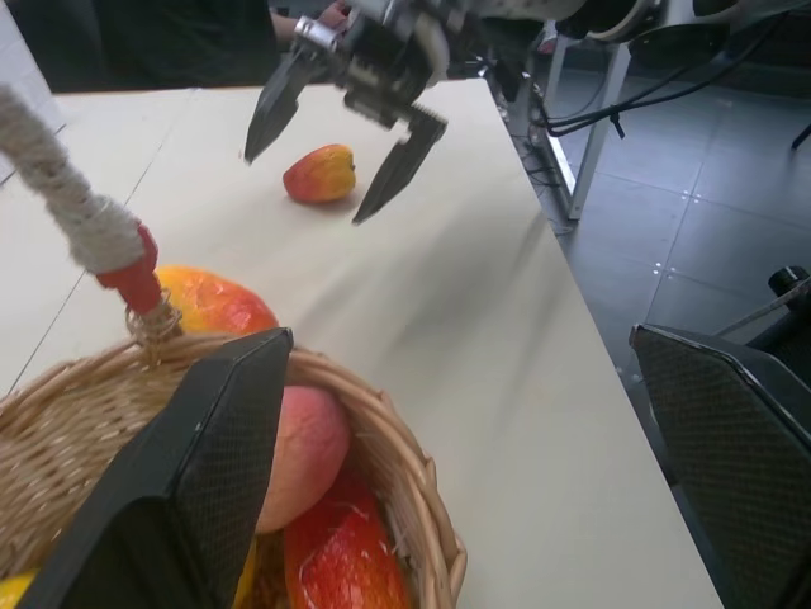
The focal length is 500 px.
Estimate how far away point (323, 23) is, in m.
0.260
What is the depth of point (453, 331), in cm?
35.5
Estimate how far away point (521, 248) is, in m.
0.422
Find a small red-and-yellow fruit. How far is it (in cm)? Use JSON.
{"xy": [319, 173], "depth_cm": 45.5}
